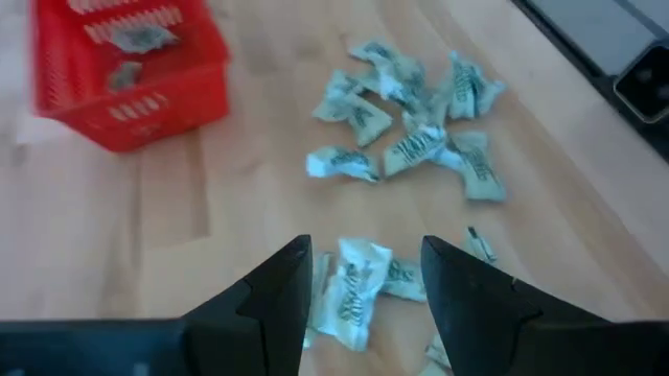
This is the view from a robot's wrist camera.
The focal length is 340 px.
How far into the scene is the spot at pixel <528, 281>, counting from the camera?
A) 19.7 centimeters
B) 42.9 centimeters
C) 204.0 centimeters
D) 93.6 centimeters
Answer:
A
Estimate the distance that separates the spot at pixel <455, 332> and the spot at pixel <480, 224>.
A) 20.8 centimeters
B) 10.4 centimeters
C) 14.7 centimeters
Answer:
C
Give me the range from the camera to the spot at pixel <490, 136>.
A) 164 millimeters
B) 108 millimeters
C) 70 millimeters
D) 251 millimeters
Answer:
D
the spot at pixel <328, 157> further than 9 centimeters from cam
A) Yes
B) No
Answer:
A
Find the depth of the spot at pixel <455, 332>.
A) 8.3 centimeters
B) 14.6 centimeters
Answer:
A
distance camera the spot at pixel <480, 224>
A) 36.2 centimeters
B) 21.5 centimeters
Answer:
B
